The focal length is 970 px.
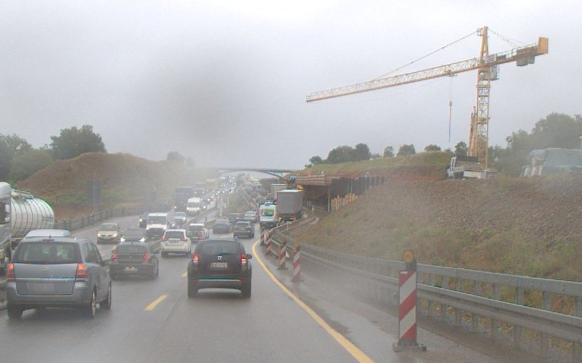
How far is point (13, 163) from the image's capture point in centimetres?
1846

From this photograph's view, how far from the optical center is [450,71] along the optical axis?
14984mm

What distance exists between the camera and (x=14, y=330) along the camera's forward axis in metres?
17.7

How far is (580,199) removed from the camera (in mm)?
37348

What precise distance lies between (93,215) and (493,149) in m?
7.99

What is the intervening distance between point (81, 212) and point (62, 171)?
2.74 ft

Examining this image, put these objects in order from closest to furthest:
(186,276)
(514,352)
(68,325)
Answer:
1. (514,352)
2. (68,325)
3. (186,276)

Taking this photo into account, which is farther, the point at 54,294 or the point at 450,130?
the point at 54,294

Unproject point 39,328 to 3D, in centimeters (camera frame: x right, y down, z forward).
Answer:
(-480, 266, 1831)

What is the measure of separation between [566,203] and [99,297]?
81.5 feet

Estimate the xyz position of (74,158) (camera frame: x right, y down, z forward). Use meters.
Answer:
(-4.20, -0.44, 18.83)

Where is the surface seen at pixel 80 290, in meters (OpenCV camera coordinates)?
(-4.07, 2.00, 18.62)

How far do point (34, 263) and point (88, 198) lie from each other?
1579mm

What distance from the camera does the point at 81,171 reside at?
18.8 meters

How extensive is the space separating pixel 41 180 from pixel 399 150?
24.3ft

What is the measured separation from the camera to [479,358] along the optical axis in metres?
14.4

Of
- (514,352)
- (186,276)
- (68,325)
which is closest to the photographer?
(514,352)

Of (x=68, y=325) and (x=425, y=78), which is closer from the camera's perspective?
(x=425, y=78)

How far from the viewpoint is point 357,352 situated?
48.2ft

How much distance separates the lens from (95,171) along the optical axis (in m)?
18.7

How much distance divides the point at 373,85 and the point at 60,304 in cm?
759

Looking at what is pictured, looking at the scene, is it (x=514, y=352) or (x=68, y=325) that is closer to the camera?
(x=514, y=352)

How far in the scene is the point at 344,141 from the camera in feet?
49.5
